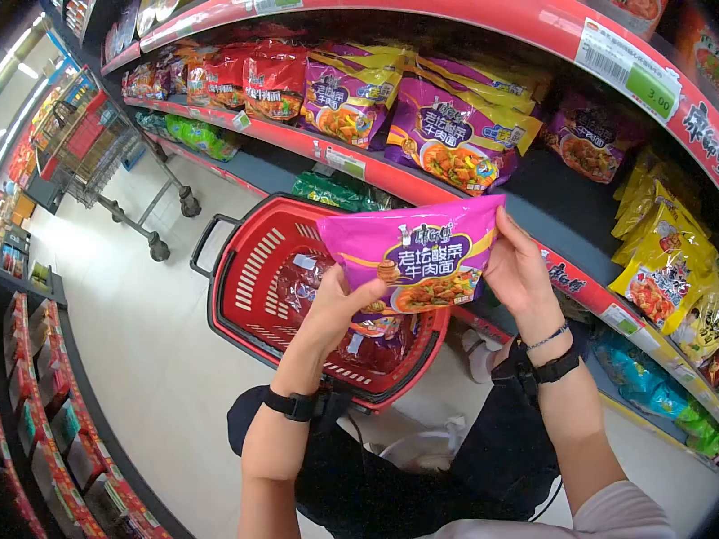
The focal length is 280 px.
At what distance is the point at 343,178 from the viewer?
605 mm

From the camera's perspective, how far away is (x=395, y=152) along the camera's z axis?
381 mm

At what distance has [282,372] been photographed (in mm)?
295

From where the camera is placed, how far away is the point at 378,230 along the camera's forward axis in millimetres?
259

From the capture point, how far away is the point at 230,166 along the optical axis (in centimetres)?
86.7

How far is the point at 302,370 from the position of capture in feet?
0.966

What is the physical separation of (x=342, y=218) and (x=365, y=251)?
0.135 feet

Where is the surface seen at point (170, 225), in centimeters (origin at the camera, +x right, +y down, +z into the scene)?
(-86.5, -19.8, 103.8)

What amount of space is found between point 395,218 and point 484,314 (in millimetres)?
453

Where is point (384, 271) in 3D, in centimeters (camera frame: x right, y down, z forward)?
(2.6, 0.2, 27.9)

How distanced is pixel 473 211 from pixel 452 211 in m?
0.024

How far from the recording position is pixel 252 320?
2.013ft

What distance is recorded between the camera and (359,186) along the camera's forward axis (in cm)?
58.4

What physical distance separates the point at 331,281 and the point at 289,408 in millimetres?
158

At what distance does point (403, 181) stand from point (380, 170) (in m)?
0.042

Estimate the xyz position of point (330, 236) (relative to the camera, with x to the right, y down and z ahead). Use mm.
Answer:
(-28, -32, 265)

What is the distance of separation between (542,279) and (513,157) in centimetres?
16.7

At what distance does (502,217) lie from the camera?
25.6 cm
